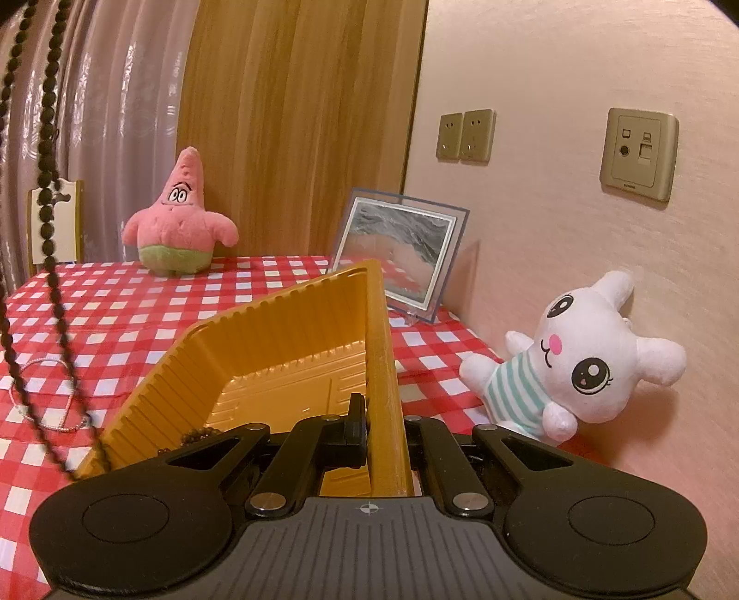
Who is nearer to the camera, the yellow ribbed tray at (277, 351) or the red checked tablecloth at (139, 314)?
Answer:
the yellow ribbed tray
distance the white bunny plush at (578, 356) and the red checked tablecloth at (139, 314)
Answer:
21.3in
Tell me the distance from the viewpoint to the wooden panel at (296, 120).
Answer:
24.1in
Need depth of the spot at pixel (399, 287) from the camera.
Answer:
20.4in
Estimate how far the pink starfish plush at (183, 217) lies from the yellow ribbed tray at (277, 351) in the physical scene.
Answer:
15.9in
